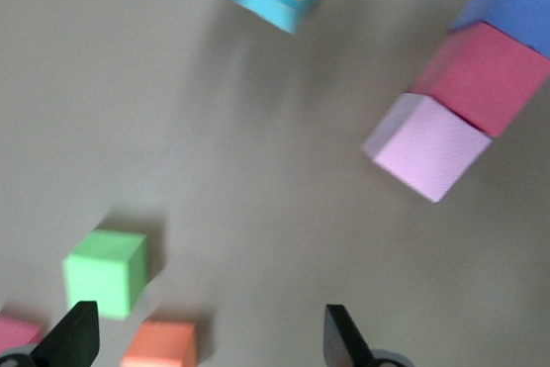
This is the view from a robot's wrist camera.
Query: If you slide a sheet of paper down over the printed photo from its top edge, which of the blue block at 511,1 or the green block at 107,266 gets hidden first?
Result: the blue block
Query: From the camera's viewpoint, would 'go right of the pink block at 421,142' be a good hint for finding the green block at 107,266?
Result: no
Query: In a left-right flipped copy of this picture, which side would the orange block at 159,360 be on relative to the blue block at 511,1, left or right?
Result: right
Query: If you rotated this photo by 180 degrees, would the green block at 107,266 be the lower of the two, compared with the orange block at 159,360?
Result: yes
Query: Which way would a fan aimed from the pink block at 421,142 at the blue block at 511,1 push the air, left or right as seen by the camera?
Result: right
